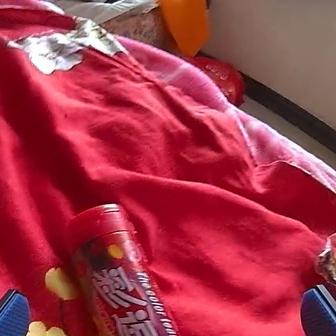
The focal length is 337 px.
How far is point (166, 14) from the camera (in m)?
1.209
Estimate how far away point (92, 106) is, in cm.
25.7
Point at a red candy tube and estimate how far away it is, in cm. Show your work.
Location: (131, 304)
Endpoints: (92, 316), (155, 287)
Span in pixels = sqrt((155 - 92)^2 + (316 - 287)^2) = 69 px
Real span: about 3.1 cm
Depth = focal length * real span / span in pixels = 337 * 3.1 / 69 = 15.1 cm
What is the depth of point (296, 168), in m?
0.262
